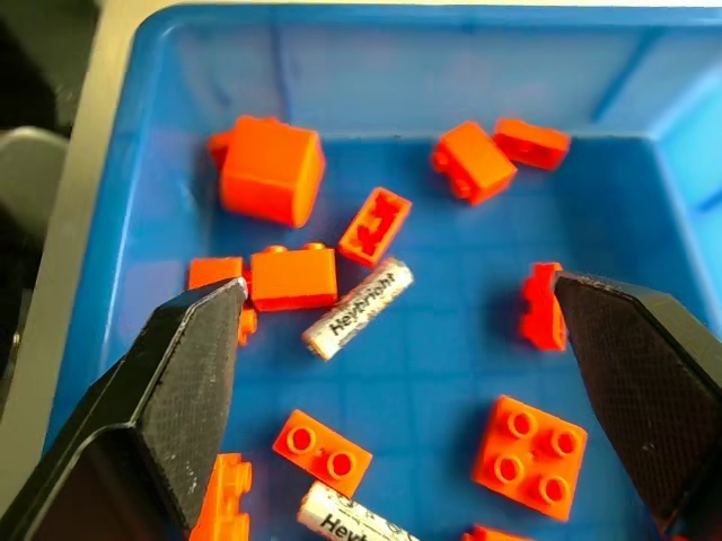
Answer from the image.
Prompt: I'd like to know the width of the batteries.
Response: 13 mm.

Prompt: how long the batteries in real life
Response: 48 mm.

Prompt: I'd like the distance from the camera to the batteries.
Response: 164 mm.

